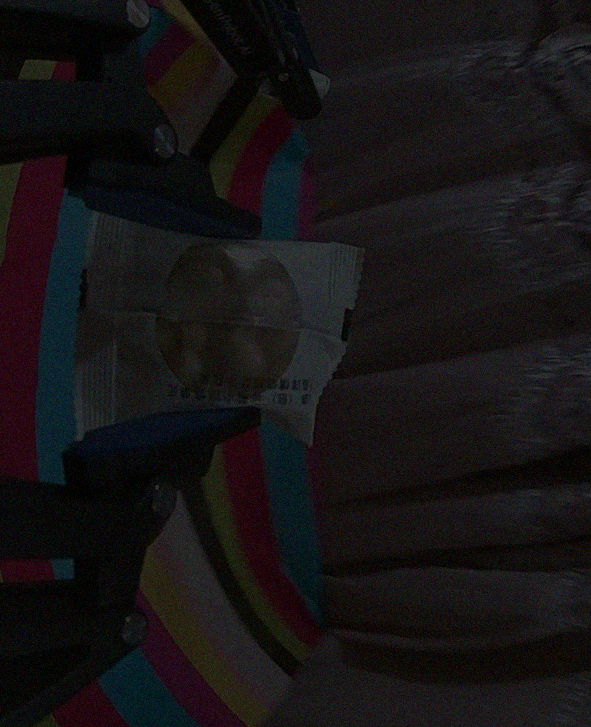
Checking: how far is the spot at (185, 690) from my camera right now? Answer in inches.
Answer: 14.6
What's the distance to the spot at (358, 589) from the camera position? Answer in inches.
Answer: 23.2
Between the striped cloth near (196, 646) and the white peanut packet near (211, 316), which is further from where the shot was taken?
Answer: striped cloth
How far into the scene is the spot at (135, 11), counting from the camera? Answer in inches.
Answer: 2.4
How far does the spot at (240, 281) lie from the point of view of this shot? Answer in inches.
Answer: 4.4
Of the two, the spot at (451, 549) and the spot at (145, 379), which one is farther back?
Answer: spot at (451, 549)
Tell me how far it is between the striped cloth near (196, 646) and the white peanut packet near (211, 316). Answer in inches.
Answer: 18.4
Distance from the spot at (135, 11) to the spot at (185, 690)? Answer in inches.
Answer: 20.5
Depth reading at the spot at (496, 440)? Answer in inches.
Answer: 20.9
